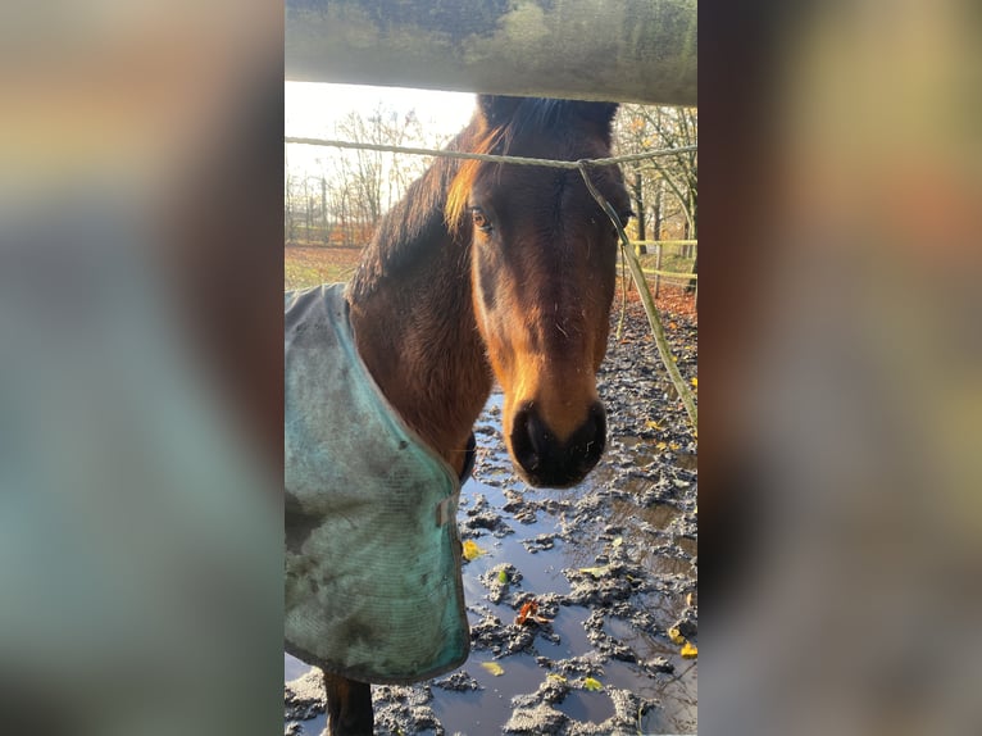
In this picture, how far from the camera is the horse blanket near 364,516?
134cm

